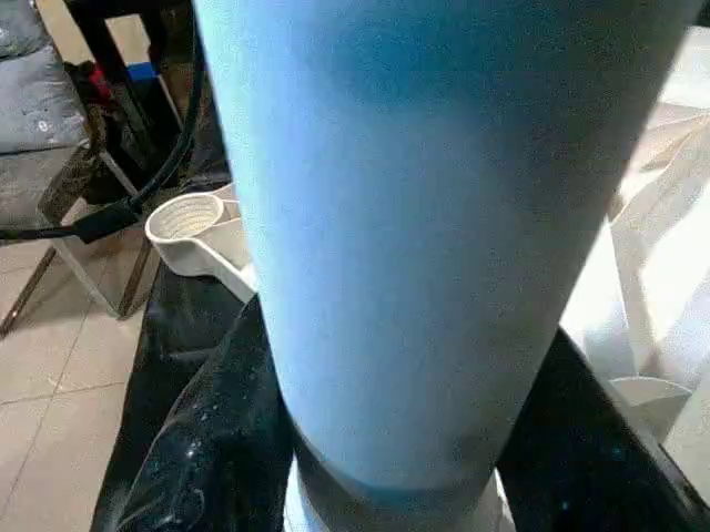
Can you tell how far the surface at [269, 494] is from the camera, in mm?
68 mm.
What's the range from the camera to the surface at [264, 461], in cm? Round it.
7 cm.
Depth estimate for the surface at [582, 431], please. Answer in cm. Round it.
6 cm.
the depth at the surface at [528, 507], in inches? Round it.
3 in.
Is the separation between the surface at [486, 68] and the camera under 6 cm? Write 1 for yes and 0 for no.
1
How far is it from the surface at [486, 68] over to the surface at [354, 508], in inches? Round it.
3 in.
